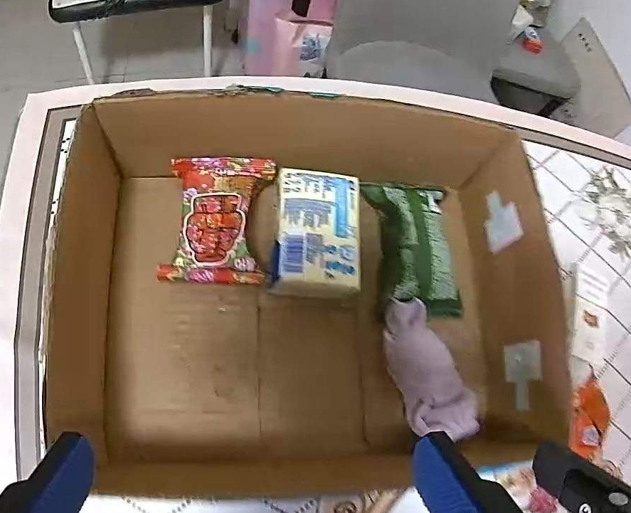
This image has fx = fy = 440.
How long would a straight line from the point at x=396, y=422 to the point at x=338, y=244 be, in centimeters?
14.7 cm
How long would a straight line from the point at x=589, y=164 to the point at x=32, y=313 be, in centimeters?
65.7 cm
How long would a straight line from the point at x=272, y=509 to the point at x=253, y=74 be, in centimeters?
109.5 cm
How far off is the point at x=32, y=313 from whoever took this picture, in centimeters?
30.4 cm
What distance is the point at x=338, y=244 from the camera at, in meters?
0.320 m
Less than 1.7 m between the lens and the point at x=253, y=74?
Yes
